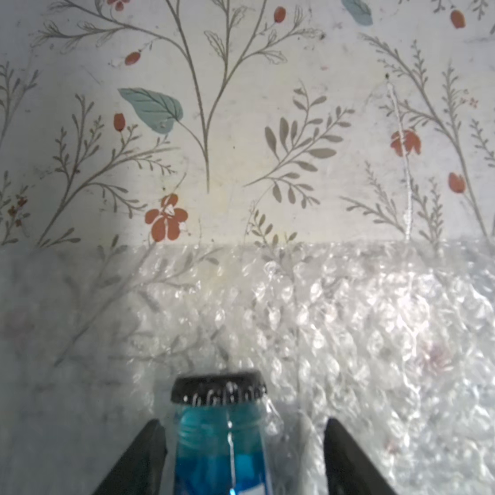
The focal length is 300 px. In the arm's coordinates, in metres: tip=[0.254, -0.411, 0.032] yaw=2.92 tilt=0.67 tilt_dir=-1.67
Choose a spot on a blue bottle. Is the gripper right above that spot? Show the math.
Blue bottle: pixel (233, 491)
Where the gripper would land: (241, 434)
Gap right in the picture ≈ 0.000 m
Gap up in the picture ≈ -0.005 m
Picture right, in the arm's axes = (cos(yaw), sin(yaw)) = (cos(2.92), sin(2.92)) = (-0.976, 0.220)
Picture up, in the arm's axes = (-sin(yaw), cos(yaw)) = (-0.220, -0.976)
Move = gap right × picture right + gap up × picture up = 0.000 × (-0.976, 0.220) + (-0.005) × (-0.220, -0.976) = (0.001, 0.005) m
Goal = tip + move = (0.254, -0.411) + (0.001, 0.005) = (0.255, -0.406) m
Distance to move = √(0.001² + 0.005²) = 0.005 m
Lined up (within 0.02 m)? 0.005 < 0.02, so yes
